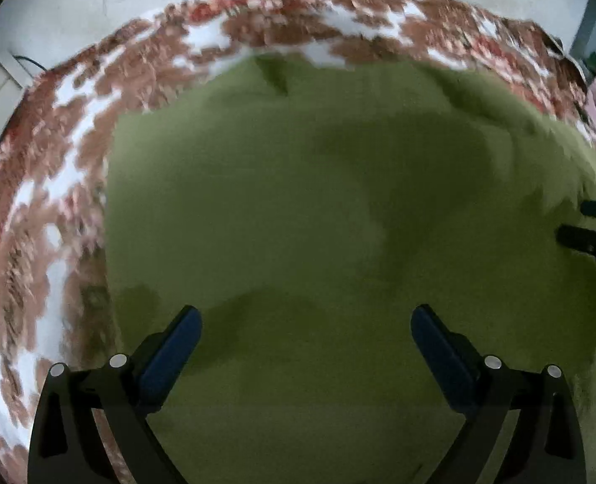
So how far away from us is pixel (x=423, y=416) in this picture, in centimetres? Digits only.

11.5

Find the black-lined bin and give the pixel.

not found

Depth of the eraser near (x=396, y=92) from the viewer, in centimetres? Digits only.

no eraser in this image

